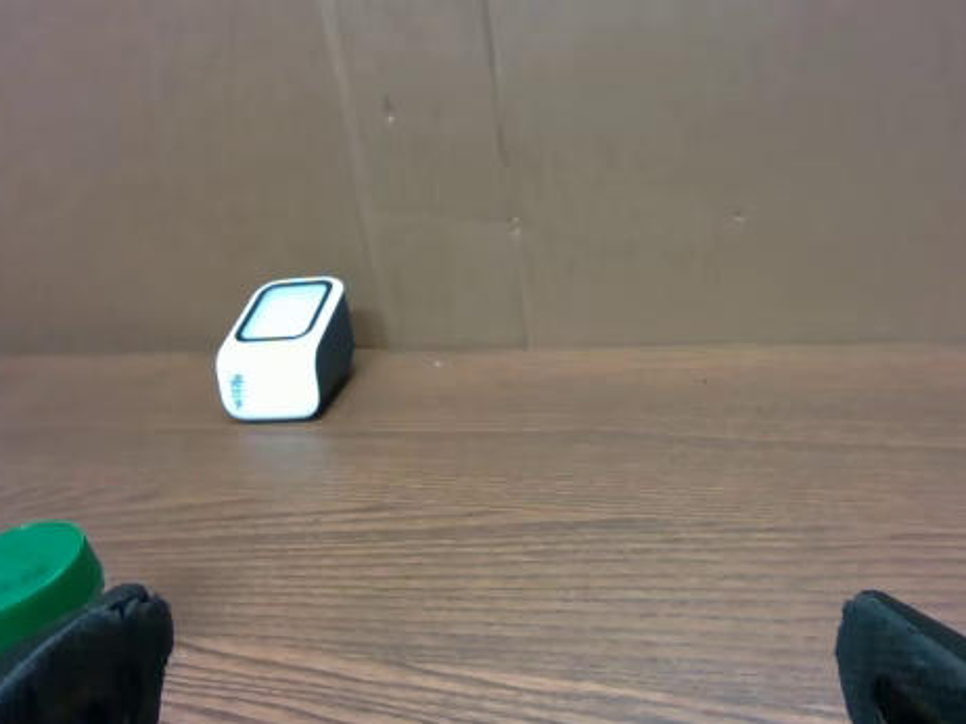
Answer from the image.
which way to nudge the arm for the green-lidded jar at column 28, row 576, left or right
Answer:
left
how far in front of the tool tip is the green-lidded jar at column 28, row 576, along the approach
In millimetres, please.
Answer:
149
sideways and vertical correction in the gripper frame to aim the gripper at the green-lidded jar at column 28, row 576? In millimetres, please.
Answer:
left by 207, down by 125
